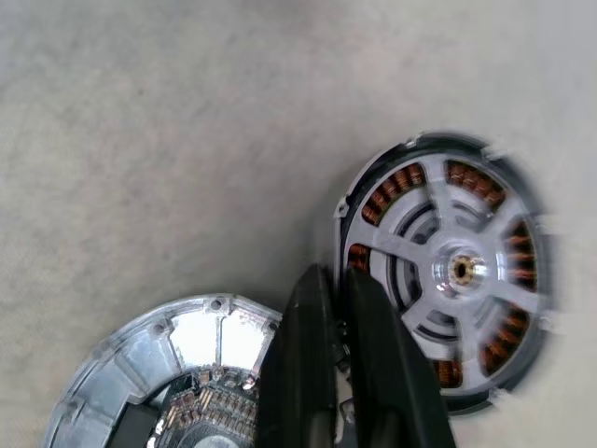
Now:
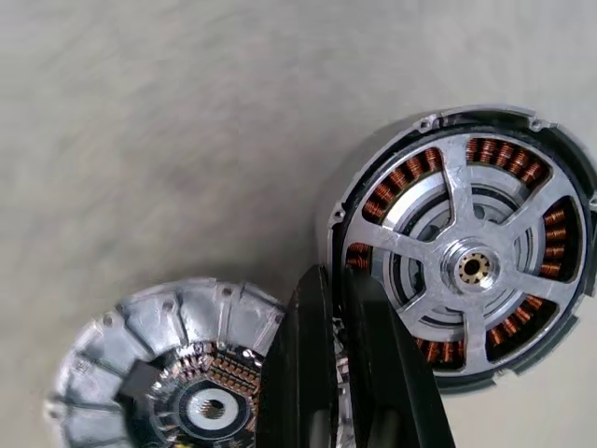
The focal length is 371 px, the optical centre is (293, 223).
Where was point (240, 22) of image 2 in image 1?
[155, 138]
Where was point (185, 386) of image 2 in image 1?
moved
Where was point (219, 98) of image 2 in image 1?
[163, 226]
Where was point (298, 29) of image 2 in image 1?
[221, 116]
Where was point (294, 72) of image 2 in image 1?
[234, 162]
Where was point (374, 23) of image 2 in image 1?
[304, 68]
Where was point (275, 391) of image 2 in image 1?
on the gripper
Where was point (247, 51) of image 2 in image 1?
[175, 164]
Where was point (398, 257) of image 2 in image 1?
moved
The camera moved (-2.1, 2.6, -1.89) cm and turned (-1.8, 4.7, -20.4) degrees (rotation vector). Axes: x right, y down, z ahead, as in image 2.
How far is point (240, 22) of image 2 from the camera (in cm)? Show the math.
In image 1: (155, 138)
Lens distortion: small
With the camera's turn undone = (155, 138) rotated by (1.8, -4.7, 20.4) degrees = (161, 73)
Parallax in x = 161 - 240 = -79 px
Pixels from centre = 161 - 293 = -132 px
Depth = (focal length × move right - pixels from centre × move ahead) / parallax = (371 × (-2.1) - (-132) × (-1.89)) / (-79) = (-779.1 - 249.48) / (-79) = -1028.58 / (-79) = 13.0 cm
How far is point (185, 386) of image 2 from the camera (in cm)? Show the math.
In image 1: it moved, so can't triangulate
Depth ≈ 10.1 cm
